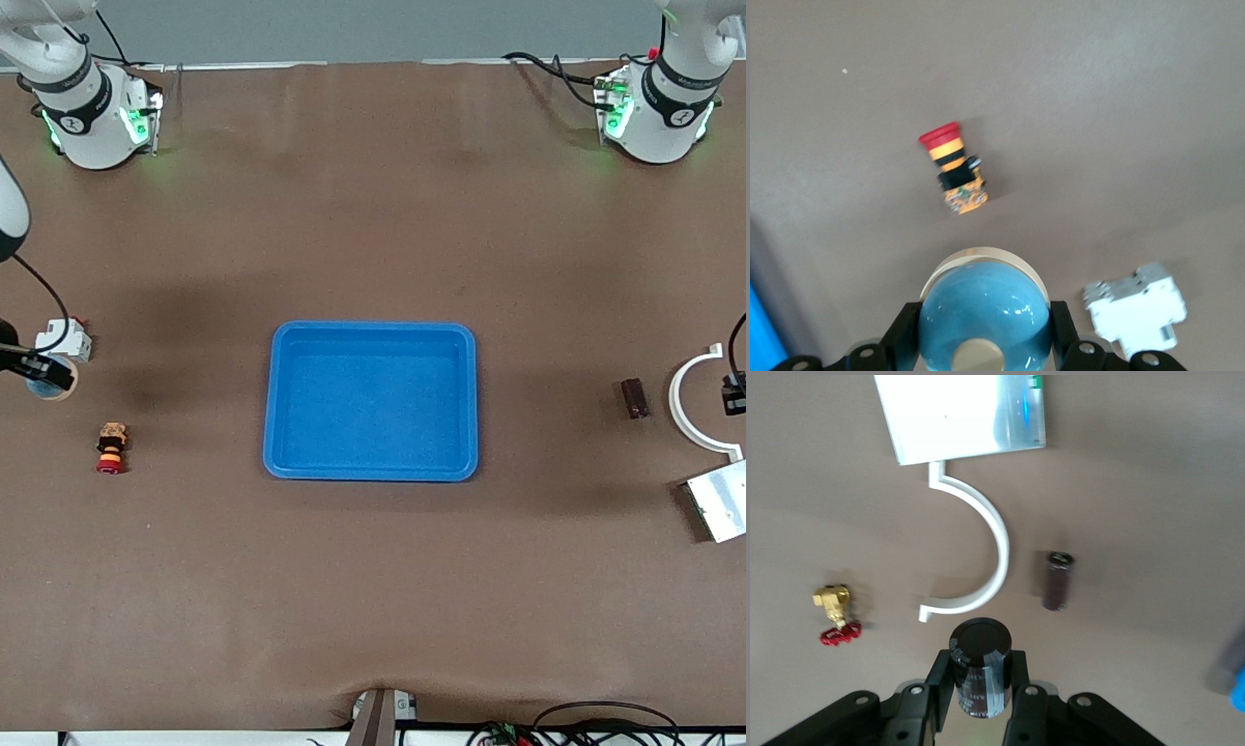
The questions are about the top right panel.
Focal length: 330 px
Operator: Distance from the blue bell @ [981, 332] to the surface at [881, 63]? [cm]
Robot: 26.8 centimeters
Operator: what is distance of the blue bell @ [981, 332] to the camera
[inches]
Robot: 4.8 inches
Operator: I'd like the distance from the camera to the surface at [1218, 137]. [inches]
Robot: 11.2 inches
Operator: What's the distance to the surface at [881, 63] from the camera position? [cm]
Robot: 30.8 centimeters
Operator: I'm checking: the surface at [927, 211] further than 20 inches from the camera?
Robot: no
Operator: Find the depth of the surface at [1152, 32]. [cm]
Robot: 27.6 centimeters
